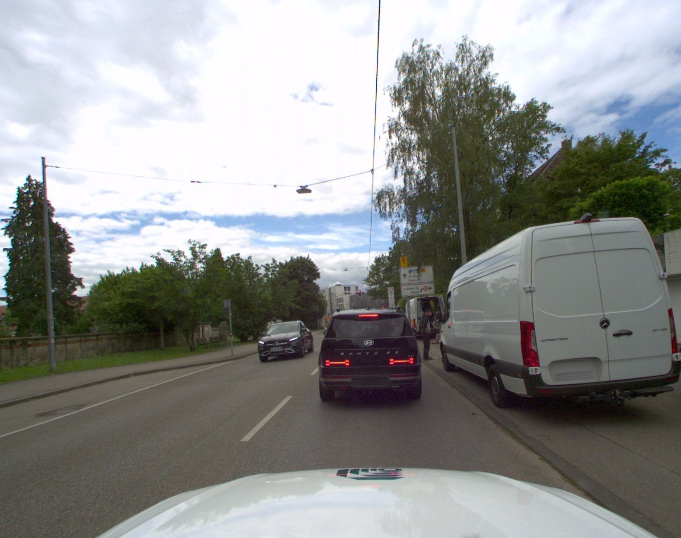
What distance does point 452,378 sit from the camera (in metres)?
9.24

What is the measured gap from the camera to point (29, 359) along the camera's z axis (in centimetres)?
1891

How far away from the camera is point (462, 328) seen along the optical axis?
26.7 feet

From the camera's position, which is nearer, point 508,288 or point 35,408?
point 508,288

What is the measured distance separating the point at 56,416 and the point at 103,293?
25980mm

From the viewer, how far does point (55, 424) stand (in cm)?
730

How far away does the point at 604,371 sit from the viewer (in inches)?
186

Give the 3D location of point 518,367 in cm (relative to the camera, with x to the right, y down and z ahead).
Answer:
(240, 130, 514)

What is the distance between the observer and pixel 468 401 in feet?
21.9

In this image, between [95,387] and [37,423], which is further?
[95,387]

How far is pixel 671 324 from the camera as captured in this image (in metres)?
4.81

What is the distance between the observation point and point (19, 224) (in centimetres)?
4837

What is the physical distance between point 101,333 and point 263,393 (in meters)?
24.5

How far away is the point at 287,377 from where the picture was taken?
1057cm

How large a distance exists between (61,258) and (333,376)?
52645mm

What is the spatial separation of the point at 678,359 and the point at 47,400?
517 inches

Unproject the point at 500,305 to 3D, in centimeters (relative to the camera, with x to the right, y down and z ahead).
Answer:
(239, 54, 579)

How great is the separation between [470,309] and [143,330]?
2882cm

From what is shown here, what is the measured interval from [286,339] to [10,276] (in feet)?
149

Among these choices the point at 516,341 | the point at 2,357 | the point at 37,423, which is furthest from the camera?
the point at 2,357

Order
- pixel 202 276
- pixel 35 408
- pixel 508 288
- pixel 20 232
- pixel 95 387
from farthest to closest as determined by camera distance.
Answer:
pixel 20 232
pixel 202 276
pixel 95 387
pixel 35 408
pixel 508 288

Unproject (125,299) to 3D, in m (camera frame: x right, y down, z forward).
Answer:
(-13.60, 1.97, 26.40)
